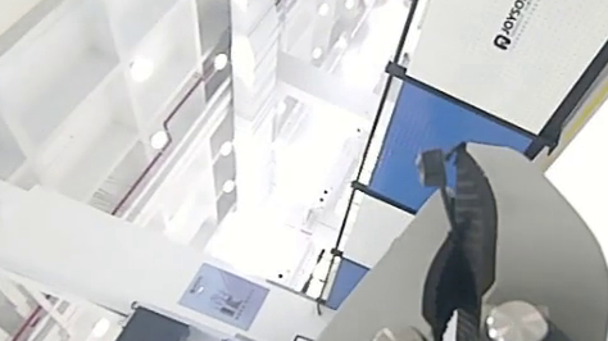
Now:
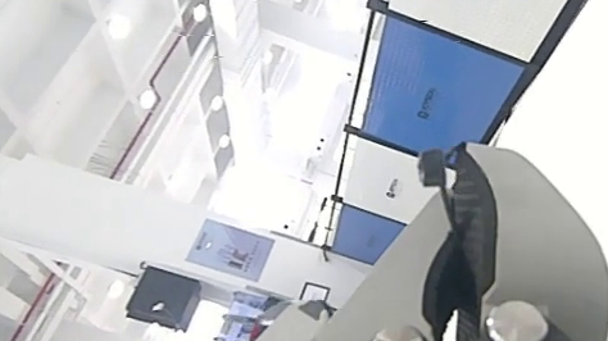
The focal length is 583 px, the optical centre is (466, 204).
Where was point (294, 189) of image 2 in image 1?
[292, 238]
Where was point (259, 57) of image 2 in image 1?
[273, 107]
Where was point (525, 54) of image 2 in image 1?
[534, 127]
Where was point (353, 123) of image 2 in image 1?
[360, 180]
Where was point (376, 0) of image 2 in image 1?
[395, 66]
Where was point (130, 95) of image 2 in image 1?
[142, 135]
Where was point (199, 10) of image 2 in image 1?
[220, 59]
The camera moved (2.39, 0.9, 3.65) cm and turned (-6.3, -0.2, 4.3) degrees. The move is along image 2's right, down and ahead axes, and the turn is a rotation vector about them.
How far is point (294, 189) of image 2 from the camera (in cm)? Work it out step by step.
In image 1: (292, 238)
Lens distortion: small
With the camera's turn undone = (292, 238) rotated by (6.3, 0.2, -4.3) degrees = (295, 187)
Shift in y = 187 - 189 = -2 px, too small to triangulate
Depth: about 695.7 cm
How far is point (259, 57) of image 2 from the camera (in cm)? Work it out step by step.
In image 1: (273, 107)
Lens distortion: small
With the camera's turn undone = (273, 107) rotated by (6.3, 0.2, -4.3) degrees = (261, 55)
Shift in x = 261 - 259 = 2 px, too small to triangulate
Depth: about 722.8 cm
